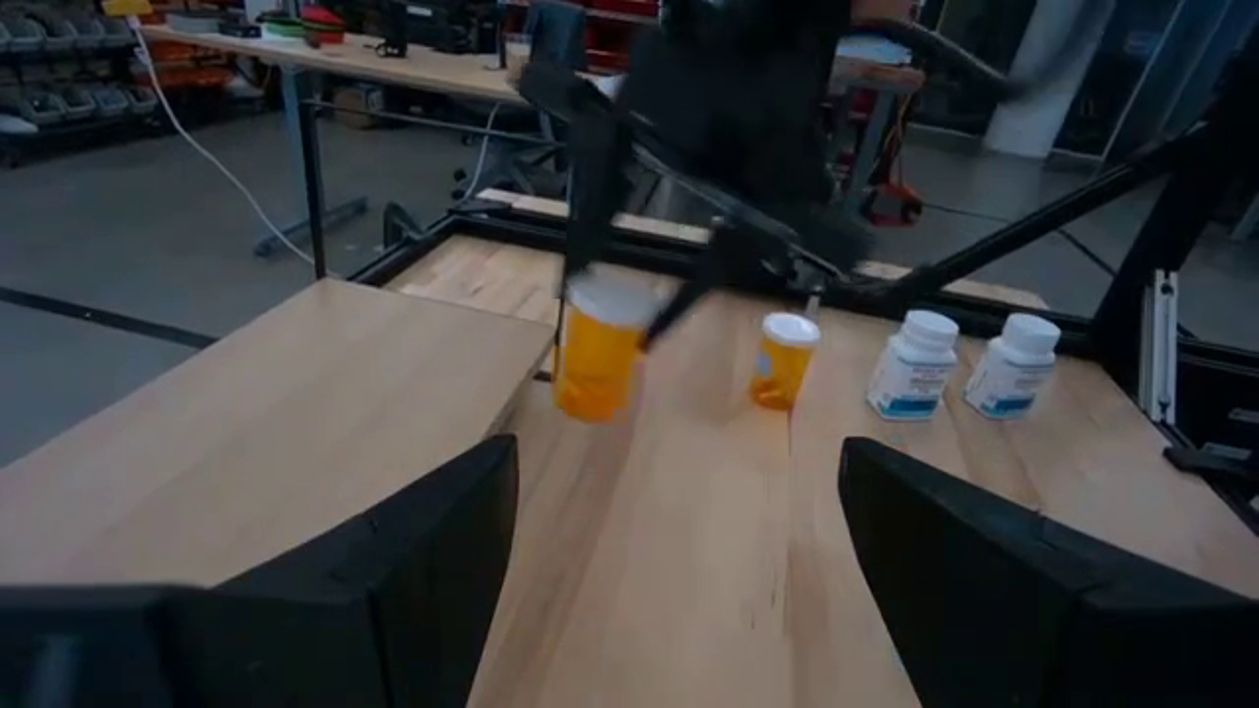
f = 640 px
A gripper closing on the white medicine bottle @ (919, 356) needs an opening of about 2.1 inches.
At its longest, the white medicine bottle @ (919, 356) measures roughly 3.6 inches.
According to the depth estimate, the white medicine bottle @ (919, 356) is 19.4 inches from the camera.
